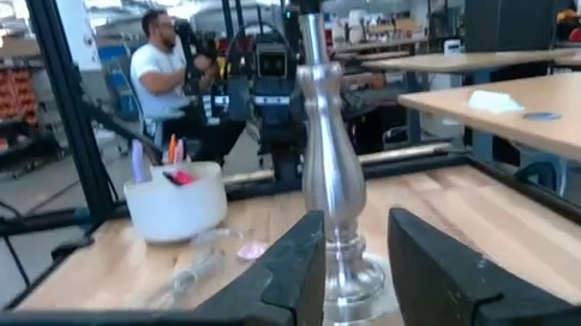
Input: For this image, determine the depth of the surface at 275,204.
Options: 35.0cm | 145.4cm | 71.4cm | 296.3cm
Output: 71.4cm
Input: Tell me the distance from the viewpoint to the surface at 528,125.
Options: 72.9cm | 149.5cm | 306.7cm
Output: 72.9cm
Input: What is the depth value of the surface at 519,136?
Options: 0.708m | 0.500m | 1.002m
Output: 0.708m
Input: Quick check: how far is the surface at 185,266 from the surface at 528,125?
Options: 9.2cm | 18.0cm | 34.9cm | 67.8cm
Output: 67.8cm
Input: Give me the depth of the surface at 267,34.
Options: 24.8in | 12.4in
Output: 24.8in
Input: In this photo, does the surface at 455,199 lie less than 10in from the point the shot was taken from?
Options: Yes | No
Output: No
